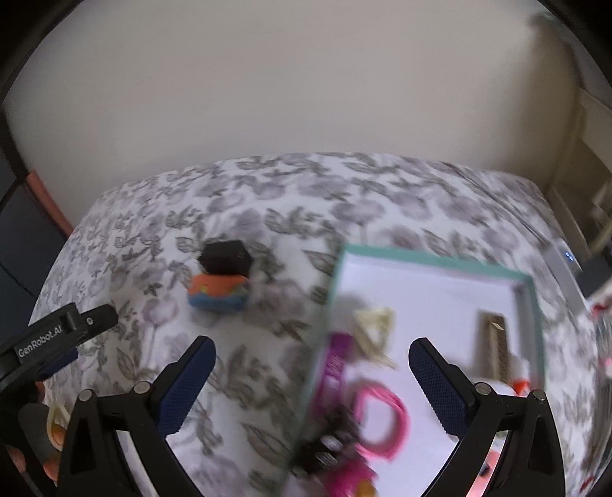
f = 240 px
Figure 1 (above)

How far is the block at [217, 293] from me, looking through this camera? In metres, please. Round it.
0.24
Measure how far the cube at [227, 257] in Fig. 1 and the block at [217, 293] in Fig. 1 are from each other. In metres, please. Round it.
0.04
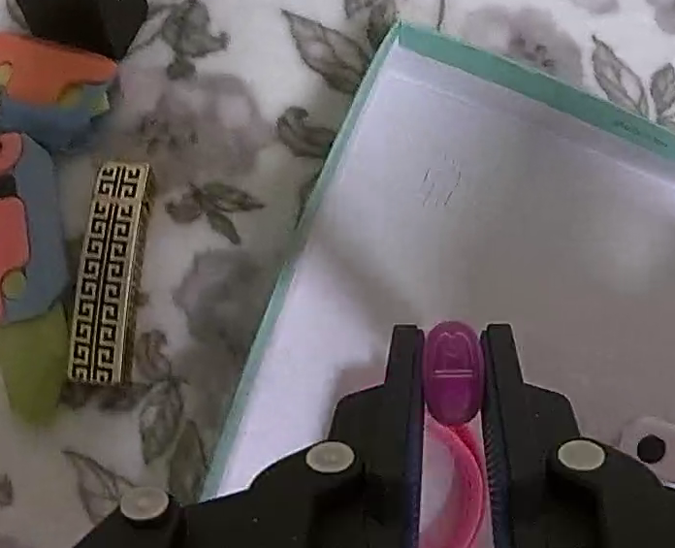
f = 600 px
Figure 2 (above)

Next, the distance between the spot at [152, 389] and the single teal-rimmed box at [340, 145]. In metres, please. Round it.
0.11
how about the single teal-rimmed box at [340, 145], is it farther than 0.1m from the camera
yes
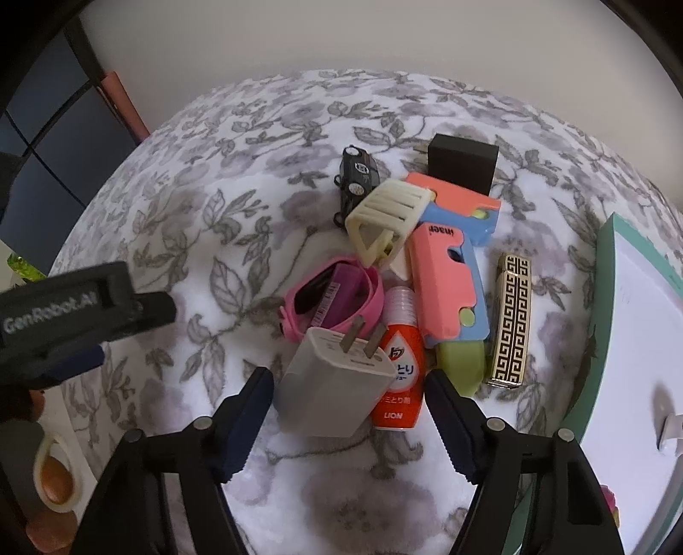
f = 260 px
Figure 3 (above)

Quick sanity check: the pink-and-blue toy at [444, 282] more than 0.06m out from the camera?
yes
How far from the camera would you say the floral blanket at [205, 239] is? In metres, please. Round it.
0.20
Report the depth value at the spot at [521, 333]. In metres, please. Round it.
0.12
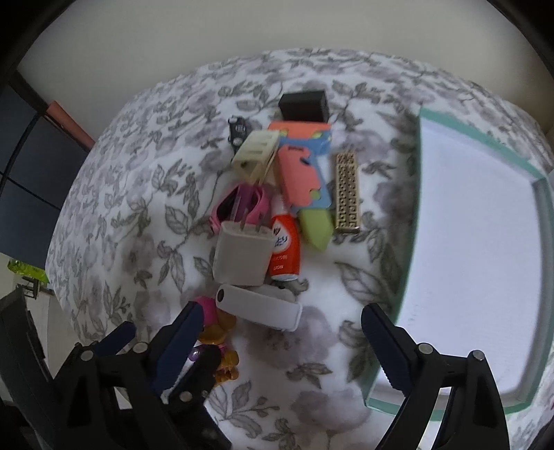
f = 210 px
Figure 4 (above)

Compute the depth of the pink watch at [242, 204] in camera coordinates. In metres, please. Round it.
0.19
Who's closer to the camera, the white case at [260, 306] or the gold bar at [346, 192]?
white case
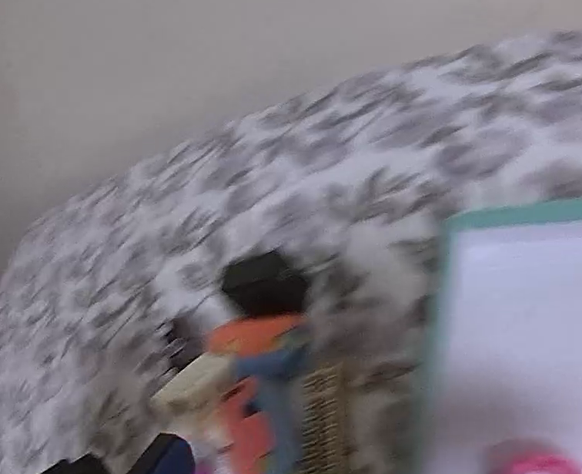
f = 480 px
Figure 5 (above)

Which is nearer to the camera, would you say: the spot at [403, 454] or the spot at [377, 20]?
spot at [403, 454]
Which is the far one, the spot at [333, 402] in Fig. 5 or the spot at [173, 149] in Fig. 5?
spot at [173, 149] in Fig. 5
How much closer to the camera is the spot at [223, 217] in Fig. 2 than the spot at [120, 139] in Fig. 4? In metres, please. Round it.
0.16
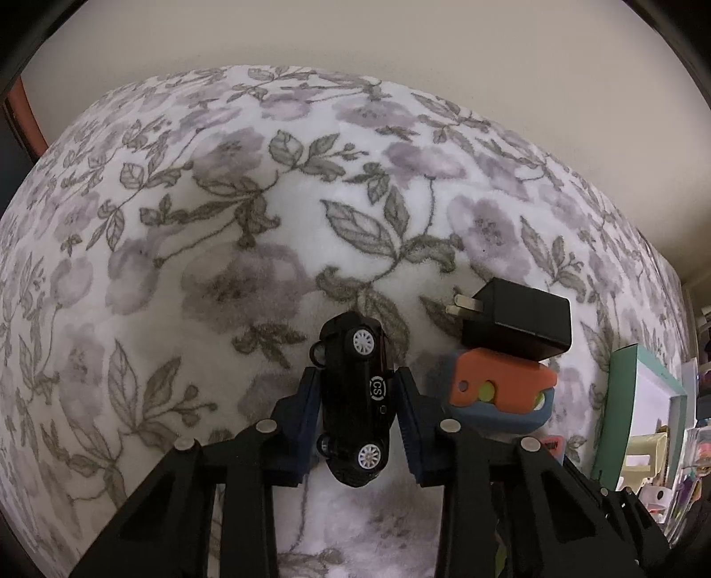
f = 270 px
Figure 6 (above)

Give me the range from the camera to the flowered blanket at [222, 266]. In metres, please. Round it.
0.14
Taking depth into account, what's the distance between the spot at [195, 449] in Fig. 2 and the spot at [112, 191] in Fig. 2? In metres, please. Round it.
0.09
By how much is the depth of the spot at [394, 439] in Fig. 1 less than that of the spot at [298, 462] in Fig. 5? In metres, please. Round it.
0.09
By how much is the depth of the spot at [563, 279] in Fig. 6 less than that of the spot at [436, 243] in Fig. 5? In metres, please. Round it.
0.12
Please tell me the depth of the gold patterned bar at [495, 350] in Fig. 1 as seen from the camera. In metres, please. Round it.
0.16
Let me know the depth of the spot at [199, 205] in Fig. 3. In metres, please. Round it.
0.23
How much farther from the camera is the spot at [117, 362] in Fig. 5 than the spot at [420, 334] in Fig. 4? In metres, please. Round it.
0.27
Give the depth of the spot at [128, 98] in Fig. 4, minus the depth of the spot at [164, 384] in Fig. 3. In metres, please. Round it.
0.38
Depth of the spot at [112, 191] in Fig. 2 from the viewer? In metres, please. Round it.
0.20
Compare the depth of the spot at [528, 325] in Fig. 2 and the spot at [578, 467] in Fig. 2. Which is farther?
spot at [528, 325] in Fig. 2
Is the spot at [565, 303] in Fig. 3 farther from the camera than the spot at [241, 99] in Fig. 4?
no
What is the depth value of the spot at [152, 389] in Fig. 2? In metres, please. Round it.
0.20
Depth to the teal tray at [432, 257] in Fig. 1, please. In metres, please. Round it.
0.22
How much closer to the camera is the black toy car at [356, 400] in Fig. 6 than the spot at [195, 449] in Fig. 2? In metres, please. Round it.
0.10
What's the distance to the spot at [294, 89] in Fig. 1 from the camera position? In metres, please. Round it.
0.32
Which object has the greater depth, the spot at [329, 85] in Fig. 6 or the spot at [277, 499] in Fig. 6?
spot at [329, 85] in Fig. 6
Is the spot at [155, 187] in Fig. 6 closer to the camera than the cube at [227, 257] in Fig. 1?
yes
